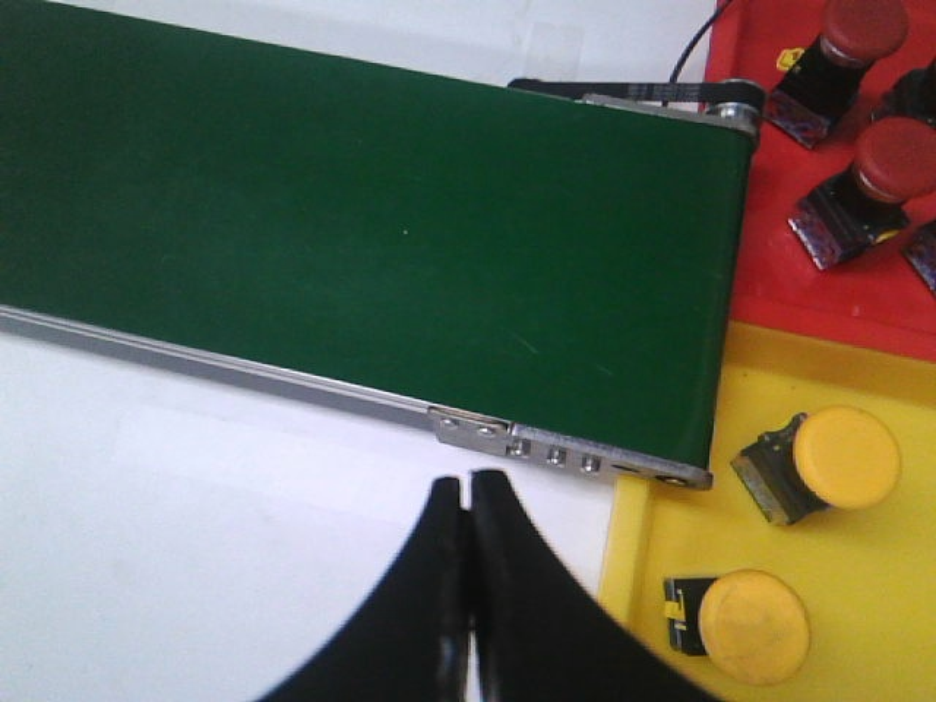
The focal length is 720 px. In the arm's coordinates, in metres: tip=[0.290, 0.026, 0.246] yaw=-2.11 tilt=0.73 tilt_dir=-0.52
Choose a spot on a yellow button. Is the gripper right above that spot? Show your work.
Yellow button: at (846, 454)
Spot straight below the gripper: (486, 578)
Error right in the picture ~ 0.134 m
Error up in the picture ~ 0.042 m
Picture right, in the arm's axes = (cos(yaw), sin(yaw)) = (cos(-2.11), sin(-2.11)) = (-0.513, -0.858)
Picture up, in the arm's axes = (-sin(yaw), cos(yaw)) = (0.858, -0.513)
Move = error right * picture right + error up * picture up = 0.134 * (-0.513, -0.858) + 0.042 * (0.858, -0.513) = (-0.033, -0.137) m
Goal = tip + move = (0.290, 0.026) + (-0.033, -0.137) = (0.257, -0.111) m
Length of the move = sqrt((-0.033)**2 + (-0.137)**2) = 0.141 m
Lined up (within 0.02 m)? 0.141 >= 0.02, so no
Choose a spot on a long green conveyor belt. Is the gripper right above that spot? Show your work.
Long green conveyor belt: at (420, 240)
Spot straight below the gripper: (486, 578)
Error right in the picture ~ -0.025 m
Error up in the picture ~ 0.138 m
Picture right, in the arm's axes = (cos(yaw), sin(yaw)) = (cos(-2.11), sin(-2.11)) = (-0.513, -0.858)
Picture up, in the arm's axes = (-sin(yaw), cos(yaw)) = (0.858, -0.513)
Move = error right * picture right + error up * picture up = -0.025 * (-0.513, -0.858) + 0.138 * (0.858, -0.513) = (0.131, -0.049) m
Goal = tip + move = (0.290, 0.026) + (0.131, -0.049) = (0.421, -0.023) m
Length of the move = sqrt(0.131**2 + (-0.049)**2) = 0.140 m
Lined up (within 0.02 m)? 0.140 >= 0.02, so no
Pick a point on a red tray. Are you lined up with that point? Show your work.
Red tray: at (872, 303)
Spot straight below the gripper: (486, 578)
Error right in the picture ~ 0.195 m
Error up in the picture ~ 0.130 m
Picture right, in the arm's axes = (cos(yaw), sin(yaw)) = (cos(-2.11), sin(-2.11)) = (-0.513, -0.858)
Picture up, in the arm's axes = (-sin(yaw), cos(yaw)) = (0.858, -0.513)
Move = error right * picture right + error up * picture up = 0.195 * (-0.513, -0.858) + 0.130 * (0.858, -0.513) = (0.012, -0.234) m
Goal = tip + move = (0.290, 0.026) + (0.012, -0.234) = (0.302, -0.208) m
Length of the move = sqrt(0.012**2 + (-0.234)**2) = 0.234 m
Lined up (within 0.02 m)? 0.234 >= 0.02, so no
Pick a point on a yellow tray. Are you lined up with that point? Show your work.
Yellow tray: at (859, 569)
Spot straight below the gripper: (486, 578)
Error right in the picture ~ 0.167 m
Error up in the picture ~ 0.005 m
Picture right, in the arm's axes = (cos(yaw), sin(yaw)) = (cos(-2.11), sin(-2.11)) = (-0.513, -0.858)
Picture up, in the arm's axes = (-sin(yaw), cos(yaw)) = (0.858, -0.513)
Move = error right * picture right + error up * picture up = 0.167 * (-0.513, -0.858) + 0.005 * (0.858, -0.513) = (-0.081, -0.146) m
Goal = tip + move = (0.290, 0.026) + (-0.081, -0.146) = (0.209, -0.120) m
Length of the move = sqrt((-0.081)**2 + (-0.146)**2) = 0.167 m
Lined up (within 0.02 m)? 0.167 >= 0.02, so no
